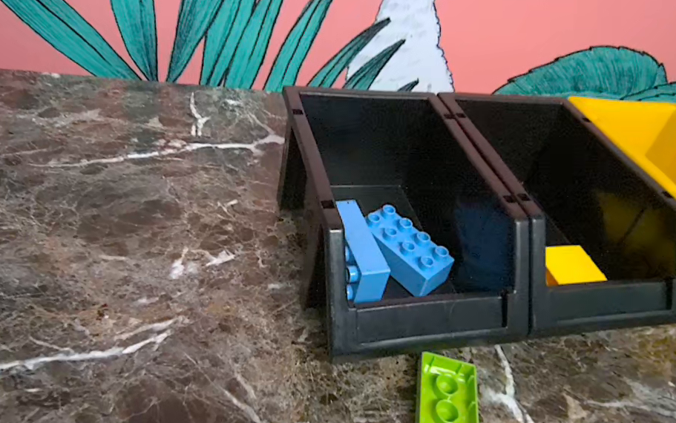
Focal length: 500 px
[request] From this vantage point, how far off is pixel (199, 283), in centimetres?
[reply] Approximately 31.4 centimetres
[request] Say how far pixel (451, 333) is from pixel (120, 130). In centimetres, please.
[reply] Approximately 30.9 centimetres
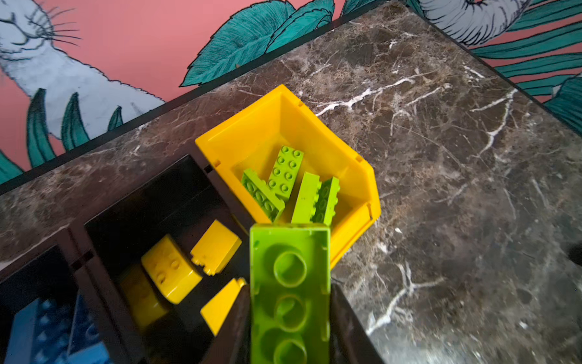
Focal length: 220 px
[request] From this vantage point, how far off is pixel (102, 238), in centimetres?
[reply] Approximately 19.9 centimetres
[request] Say how far pixel (360, 101) is from pixel (45, 33). In centimetres, please.
[reply] Approximately 39.2 centimetres
